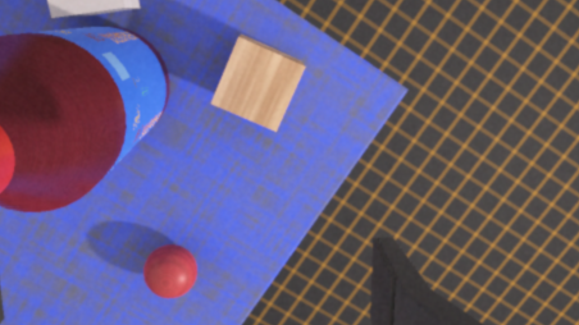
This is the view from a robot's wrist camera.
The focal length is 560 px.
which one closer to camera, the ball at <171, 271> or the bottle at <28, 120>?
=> bottle
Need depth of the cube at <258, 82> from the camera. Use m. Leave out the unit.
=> 0.30
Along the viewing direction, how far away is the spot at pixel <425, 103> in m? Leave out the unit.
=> 1.14
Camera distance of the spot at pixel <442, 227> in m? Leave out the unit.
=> 1.21
